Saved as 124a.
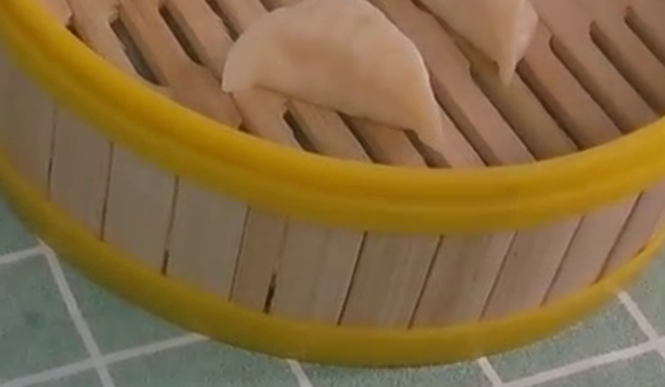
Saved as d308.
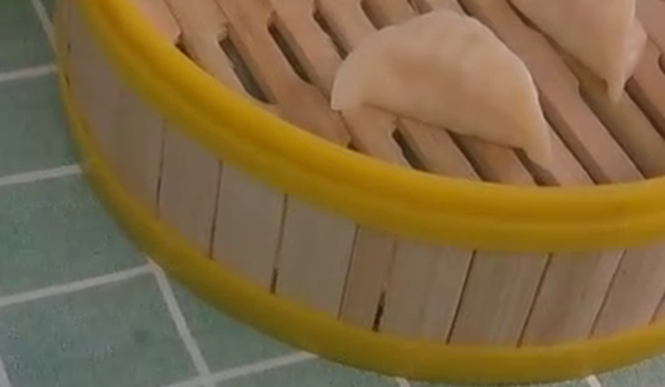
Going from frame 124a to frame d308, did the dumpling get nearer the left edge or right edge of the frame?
right edge
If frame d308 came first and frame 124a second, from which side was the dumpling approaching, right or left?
right
